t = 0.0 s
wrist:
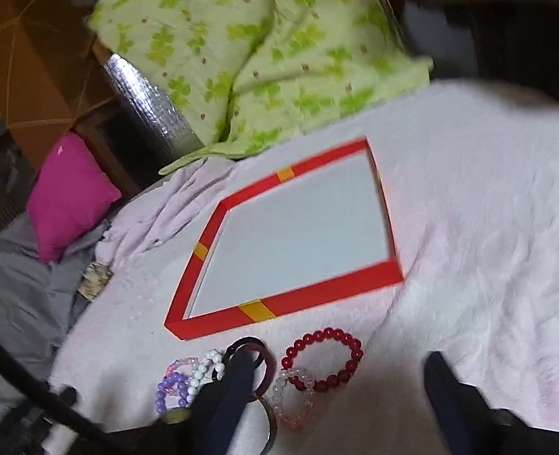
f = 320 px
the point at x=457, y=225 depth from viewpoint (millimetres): 269
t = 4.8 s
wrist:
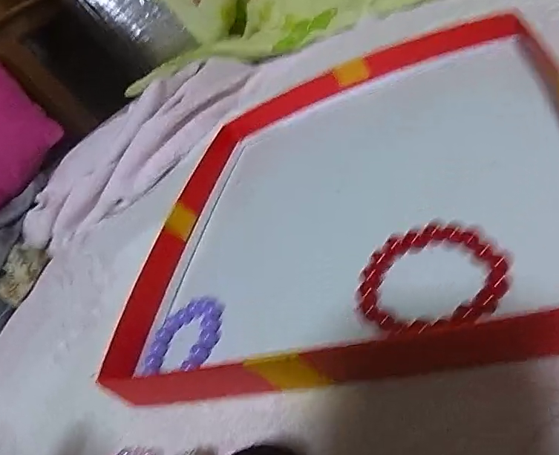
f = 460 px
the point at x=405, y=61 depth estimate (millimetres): 335
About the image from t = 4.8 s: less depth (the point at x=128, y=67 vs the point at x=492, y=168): point at x=492, y=168
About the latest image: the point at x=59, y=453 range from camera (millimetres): 279
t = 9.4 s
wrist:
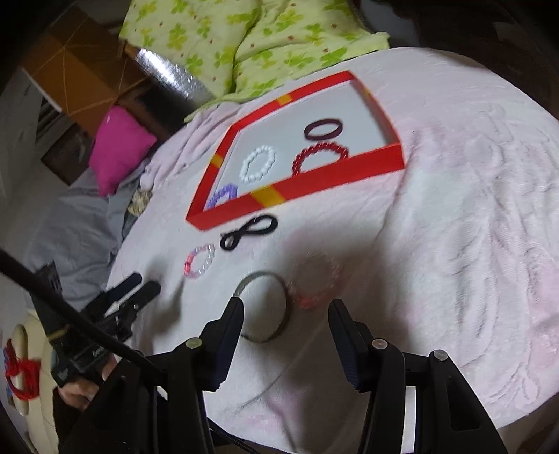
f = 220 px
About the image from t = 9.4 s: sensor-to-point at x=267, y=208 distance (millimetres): 232
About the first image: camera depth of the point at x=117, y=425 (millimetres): 307
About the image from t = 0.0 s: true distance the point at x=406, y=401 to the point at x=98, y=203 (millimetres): 1012
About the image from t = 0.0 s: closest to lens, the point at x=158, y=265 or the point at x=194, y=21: point at x=158, y=265
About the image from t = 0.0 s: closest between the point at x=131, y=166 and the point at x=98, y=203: point at x=98, y=203
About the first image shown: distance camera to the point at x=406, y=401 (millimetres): 171
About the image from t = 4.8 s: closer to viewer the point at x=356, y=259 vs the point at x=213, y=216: point at x=356, y=259
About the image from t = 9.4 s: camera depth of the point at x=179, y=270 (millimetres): 280
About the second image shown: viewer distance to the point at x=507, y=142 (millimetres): 219
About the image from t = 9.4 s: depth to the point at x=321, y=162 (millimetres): 218
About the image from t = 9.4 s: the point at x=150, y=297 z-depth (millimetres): 193
